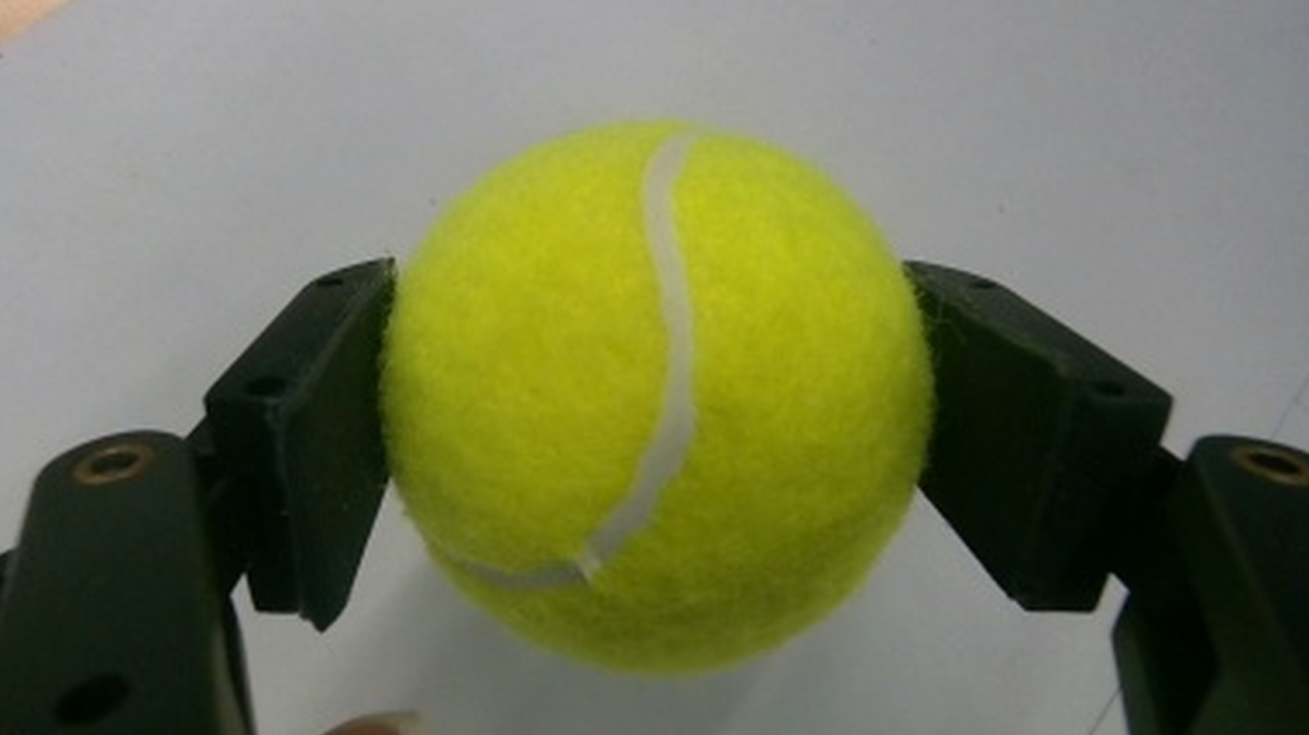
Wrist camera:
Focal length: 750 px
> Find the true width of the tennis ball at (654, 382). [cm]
7
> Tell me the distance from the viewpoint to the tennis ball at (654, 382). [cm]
8
